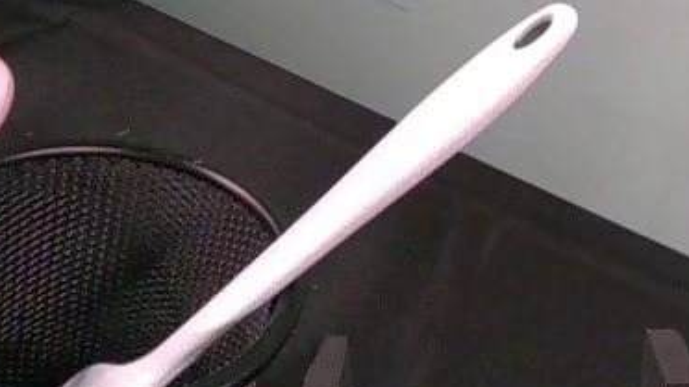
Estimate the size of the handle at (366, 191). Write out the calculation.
True span ≈ 12.8 cm
Edges: (156, 378), (571, 9)
Span in the image = √((571 − 156)² + (378 − 9)²) = 555 px
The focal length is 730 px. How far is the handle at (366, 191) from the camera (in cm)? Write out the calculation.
Distance = focal length × true span / span in the image = 730 × 12.8 / 555 = 16.8 cm
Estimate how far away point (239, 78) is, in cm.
42.7
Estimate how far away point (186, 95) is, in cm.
40.2
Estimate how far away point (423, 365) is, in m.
0.30
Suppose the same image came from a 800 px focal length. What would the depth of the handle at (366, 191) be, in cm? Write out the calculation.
Distance = focal length × true span / span in the image = 800 × 12.8 / 555 = 18.5 cm
